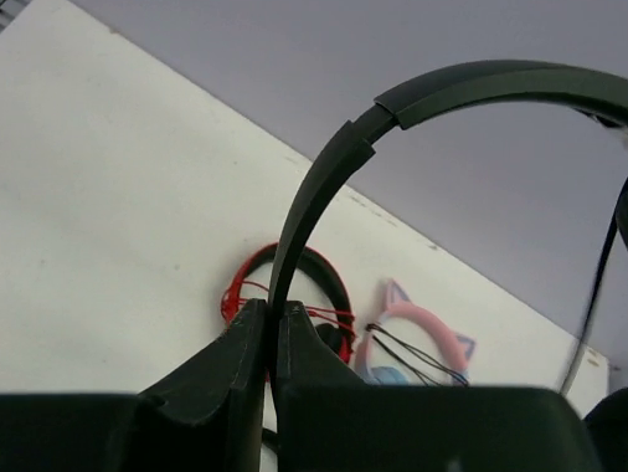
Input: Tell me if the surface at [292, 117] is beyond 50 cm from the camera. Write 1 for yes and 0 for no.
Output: 1
